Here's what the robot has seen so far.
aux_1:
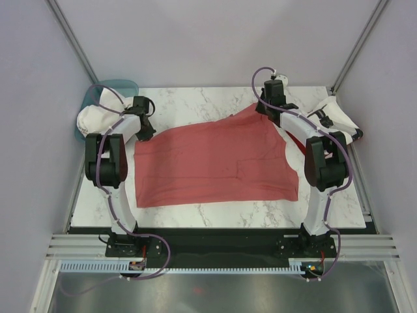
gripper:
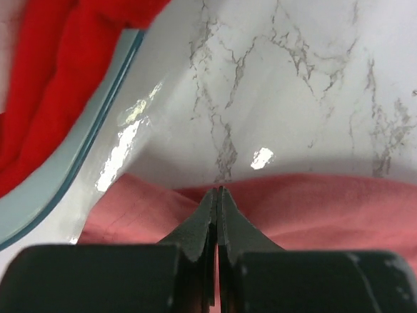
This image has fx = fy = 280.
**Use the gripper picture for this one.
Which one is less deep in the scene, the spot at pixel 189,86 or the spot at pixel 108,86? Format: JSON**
{"answer": "spot at pixel 108,86"}

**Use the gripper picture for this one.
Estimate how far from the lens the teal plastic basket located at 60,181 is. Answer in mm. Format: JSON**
{"answer_mm": 82}

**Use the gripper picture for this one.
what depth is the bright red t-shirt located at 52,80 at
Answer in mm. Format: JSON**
{"answer_mm": 68}

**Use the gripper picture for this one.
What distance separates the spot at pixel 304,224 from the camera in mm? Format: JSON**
{"answer_mm": 158}

